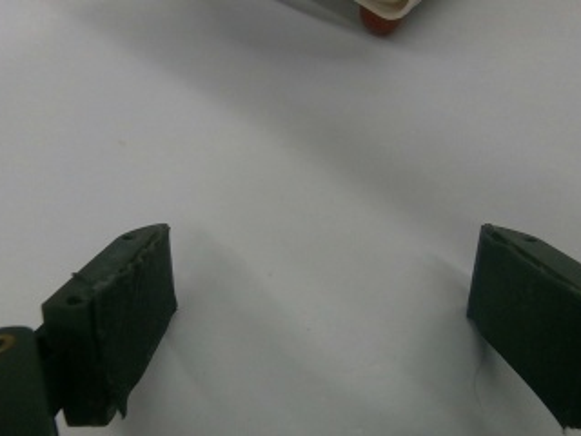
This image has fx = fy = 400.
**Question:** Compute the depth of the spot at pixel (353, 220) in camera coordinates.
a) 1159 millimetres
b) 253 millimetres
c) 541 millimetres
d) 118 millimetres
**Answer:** d

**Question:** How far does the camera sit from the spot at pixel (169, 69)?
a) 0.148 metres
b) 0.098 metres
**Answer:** a

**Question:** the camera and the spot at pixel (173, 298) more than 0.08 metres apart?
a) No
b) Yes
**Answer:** b

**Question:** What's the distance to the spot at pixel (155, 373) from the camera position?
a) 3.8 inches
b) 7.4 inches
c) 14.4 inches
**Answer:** a

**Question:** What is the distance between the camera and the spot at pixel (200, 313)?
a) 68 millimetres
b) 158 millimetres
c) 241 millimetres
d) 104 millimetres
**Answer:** d

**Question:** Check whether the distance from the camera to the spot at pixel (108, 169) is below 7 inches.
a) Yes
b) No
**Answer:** a

